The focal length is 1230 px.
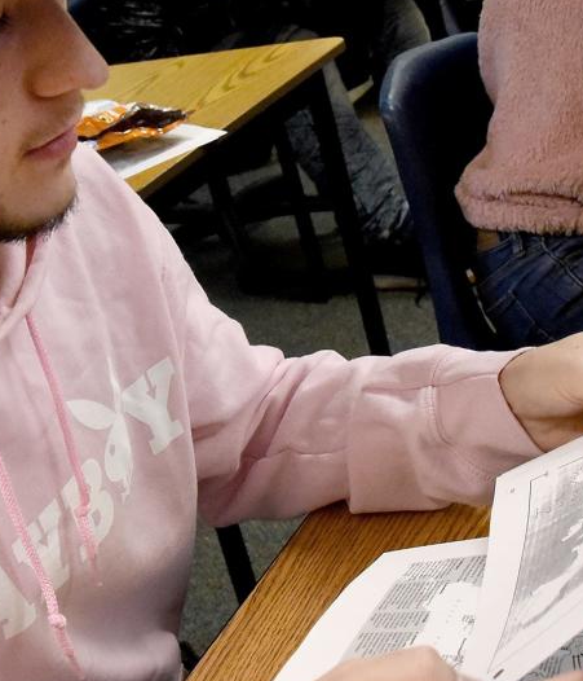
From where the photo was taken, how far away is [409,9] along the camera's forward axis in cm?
389

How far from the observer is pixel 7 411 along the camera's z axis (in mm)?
848

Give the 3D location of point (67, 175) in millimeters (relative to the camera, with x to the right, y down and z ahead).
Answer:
(-142, -105, 772)

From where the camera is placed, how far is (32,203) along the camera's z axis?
75cm

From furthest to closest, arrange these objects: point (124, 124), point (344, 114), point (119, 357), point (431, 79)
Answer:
point (344, 114) → point (124, 124) → point (431, 79) → point (119, 357)

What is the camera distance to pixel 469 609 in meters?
0.76

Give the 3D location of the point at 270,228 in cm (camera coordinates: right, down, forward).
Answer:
(-7, -35, 383)

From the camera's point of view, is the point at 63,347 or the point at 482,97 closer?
the point at 63,347

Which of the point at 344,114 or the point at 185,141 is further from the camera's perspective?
the point at 344,114

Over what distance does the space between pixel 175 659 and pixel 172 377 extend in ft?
0.75

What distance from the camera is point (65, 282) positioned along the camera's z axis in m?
0.95

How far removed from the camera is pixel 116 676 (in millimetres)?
917

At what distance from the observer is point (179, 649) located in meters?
1.05

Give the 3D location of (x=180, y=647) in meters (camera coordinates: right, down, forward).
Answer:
(-0.10, 0.27, 1.10)

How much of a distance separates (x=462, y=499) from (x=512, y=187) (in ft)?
2.72

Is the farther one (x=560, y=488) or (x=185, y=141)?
(x=185, y=141)

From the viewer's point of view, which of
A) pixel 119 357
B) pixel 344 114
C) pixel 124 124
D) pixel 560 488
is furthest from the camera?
pixel 344 114

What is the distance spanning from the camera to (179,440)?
984mm

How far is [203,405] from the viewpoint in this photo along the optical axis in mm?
1038

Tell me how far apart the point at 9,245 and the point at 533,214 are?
94 centimetres

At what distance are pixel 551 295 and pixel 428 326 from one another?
1.26 metres

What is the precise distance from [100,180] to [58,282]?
0.11m

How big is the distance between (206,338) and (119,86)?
154 cm
